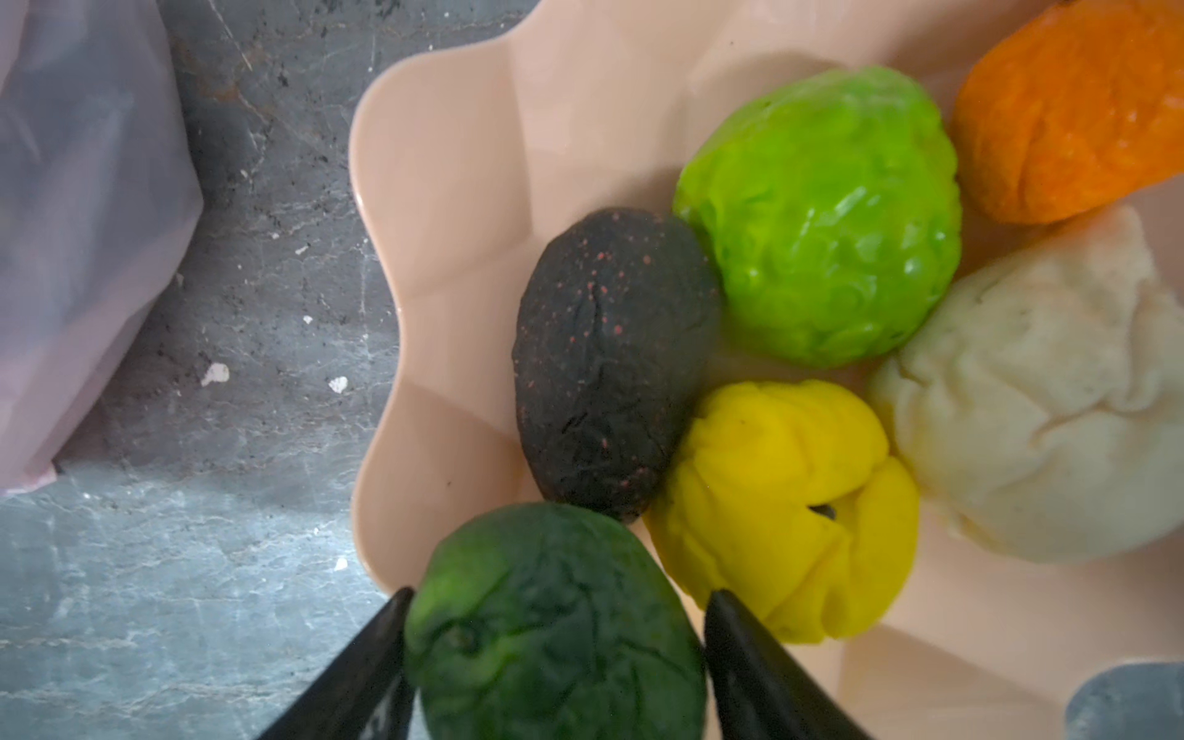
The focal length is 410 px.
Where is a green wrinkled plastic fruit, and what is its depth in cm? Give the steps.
Position in the image: (816, 198)
Edge pixels: (774, 92), (895, 347)
Size in the image = sqrt((895 - 774)**2 + (347 - 92)**2) = 282 px
Physical size ~ 6.7 cm
Depth = focal length * physical size / size in the image = 410 * 6.7 / 282 = 9.7 cm
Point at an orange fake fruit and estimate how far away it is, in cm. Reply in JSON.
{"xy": [1050, 75], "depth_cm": 9.0}
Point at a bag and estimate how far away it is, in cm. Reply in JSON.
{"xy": [100, 193], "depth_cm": 12.9}
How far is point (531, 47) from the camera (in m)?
0.11
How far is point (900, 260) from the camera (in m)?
0.09
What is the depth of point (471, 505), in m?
0.12
